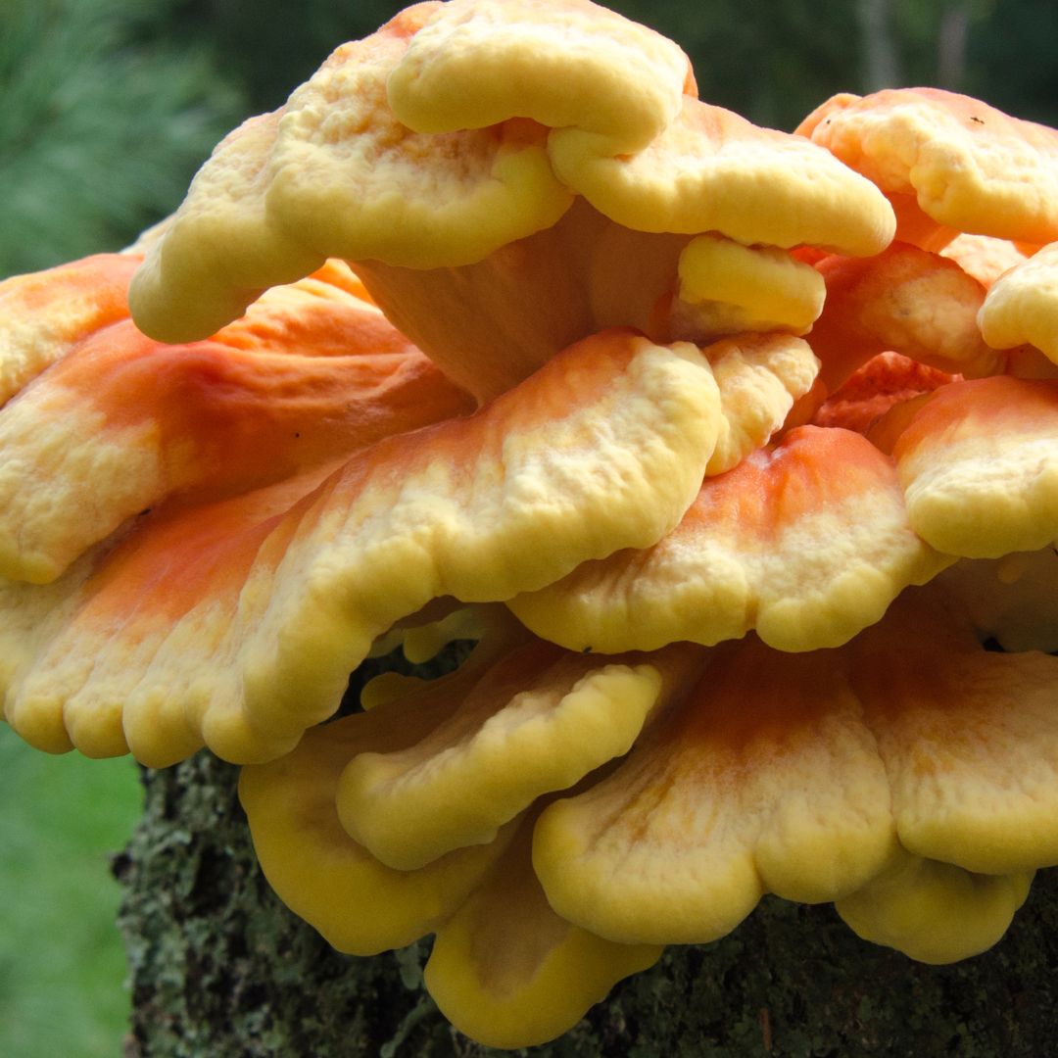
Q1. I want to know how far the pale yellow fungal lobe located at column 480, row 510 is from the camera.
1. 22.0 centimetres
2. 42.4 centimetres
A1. 2

